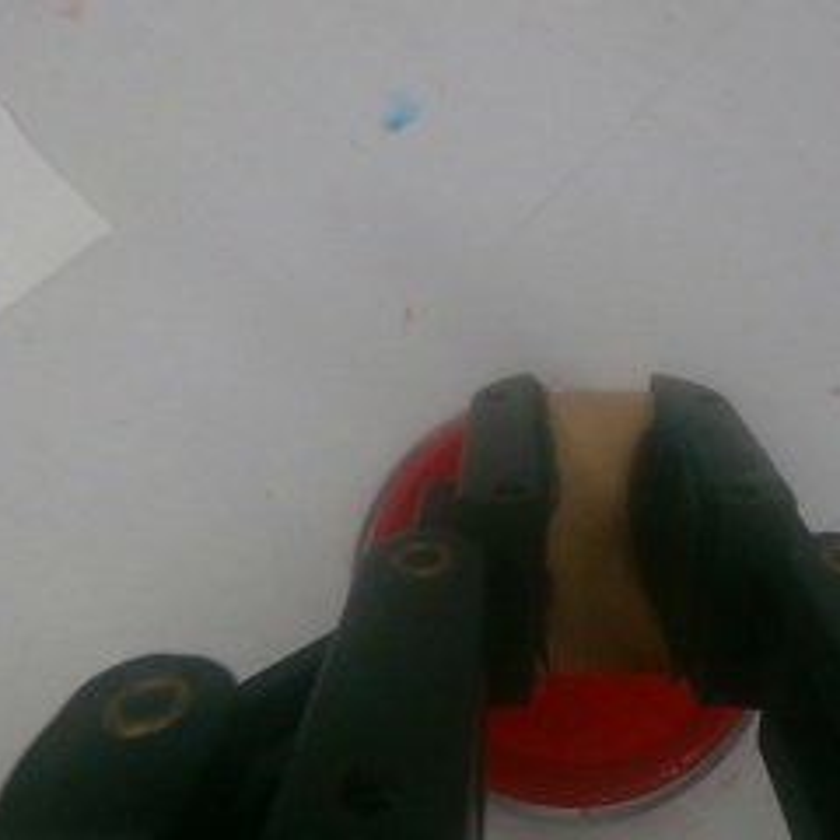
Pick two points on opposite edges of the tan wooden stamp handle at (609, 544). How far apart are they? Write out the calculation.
True size ≈ 3.5 cm
Endpoints: (609, 393), (609, 670)
Size in pixels = 670 − 393 = 277 px
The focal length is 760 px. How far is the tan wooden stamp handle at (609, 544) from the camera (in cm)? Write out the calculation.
Depth = focal length × true size ÷ size in pixels = 760 × 3.5 ÷ 277 = 9.6 cm
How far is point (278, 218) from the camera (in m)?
0.18
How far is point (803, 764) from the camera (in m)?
0.07
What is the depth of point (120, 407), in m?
0.16
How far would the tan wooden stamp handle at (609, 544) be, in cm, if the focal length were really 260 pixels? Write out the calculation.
Depth = focal length × true size ÷ size in pixels = 260 × 3.5 ÷ 277 = 3.3 cm
